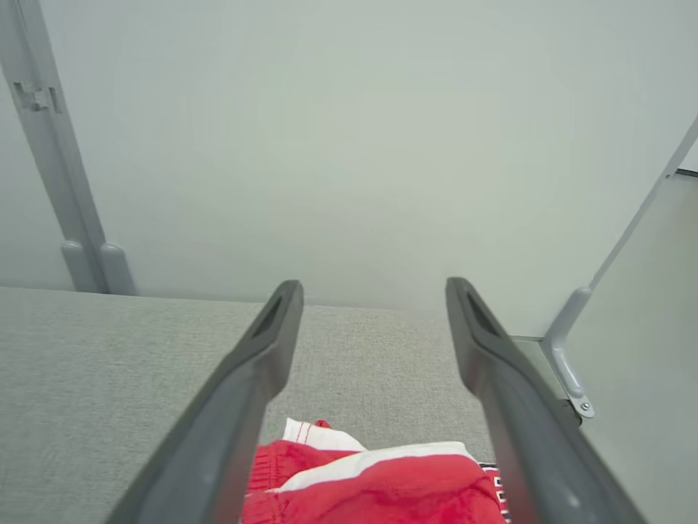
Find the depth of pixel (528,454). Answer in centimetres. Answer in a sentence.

The depth of pixel (528,454) is 6.0 centimetres.

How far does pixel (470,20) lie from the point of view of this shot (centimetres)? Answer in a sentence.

The range from the camera to pixel (470,20) is 47.5 centimetres.

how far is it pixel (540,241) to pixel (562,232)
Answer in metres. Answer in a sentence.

distance from pixel (540,241) to pixel (562,232) is roughly 0.044 metres

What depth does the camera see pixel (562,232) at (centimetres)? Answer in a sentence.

Pixel (562,232) has a depth from the camera of 69.8 centimetres.

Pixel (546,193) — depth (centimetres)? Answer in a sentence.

In this image, the depth of pixel (546,193) is roughly 64.2 centimetres.

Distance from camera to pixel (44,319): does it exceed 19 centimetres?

yes

